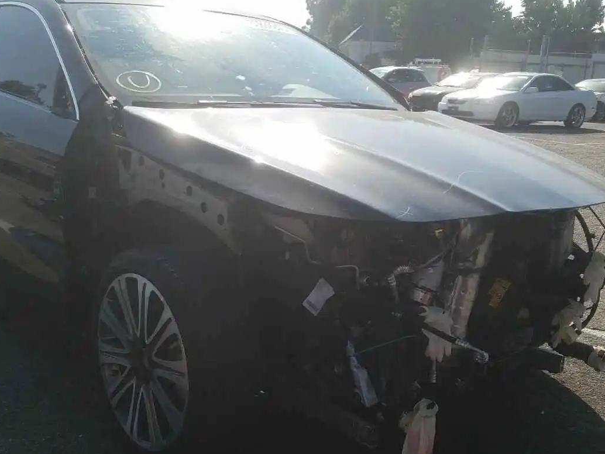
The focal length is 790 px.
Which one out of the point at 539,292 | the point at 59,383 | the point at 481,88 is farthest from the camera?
the point at 481,88

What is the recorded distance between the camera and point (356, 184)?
8.05 ft

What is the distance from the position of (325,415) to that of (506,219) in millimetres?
919

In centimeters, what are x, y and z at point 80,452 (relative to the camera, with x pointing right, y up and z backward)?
(-86, -88, -298)

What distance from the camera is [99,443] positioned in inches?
121

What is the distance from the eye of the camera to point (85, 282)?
129 inches

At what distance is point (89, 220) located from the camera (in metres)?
3.19

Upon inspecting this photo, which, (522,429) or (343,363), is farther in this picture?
(522,429)

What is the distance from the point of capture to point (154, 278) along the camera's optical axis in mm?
2699

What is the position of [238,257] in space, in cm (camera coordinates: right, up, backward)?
(-22, -10, -271)

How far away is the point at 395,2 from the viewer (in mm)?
81225

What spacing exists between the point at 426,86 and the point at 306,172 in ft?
79.2

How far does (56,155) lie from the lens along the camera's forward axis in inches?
129

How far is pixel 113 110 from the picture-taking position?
3094 millimetres

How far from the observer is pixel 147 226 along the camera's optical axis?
3072 millimetres

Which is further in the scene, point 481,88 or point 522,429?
point 481,88

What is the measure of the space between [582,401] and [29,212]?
2663mm

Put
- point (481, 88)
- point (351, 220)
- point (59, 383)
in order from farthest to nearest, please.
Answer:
1. point (481, 88)
2. point (59, 383)
3. point (351, 220)

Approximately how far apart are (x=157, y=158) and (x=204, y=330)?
27.2 inches

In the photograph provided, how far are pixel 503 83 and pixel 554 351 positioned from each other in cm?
1828

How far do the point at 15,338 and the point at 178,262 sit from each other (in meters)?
1.86

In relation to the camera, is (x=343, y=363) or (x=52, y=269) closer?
(x=343, y=363)

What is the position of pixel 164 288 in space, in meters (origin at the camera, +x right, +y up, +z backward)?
(-0.47, -0.21, -2.65)
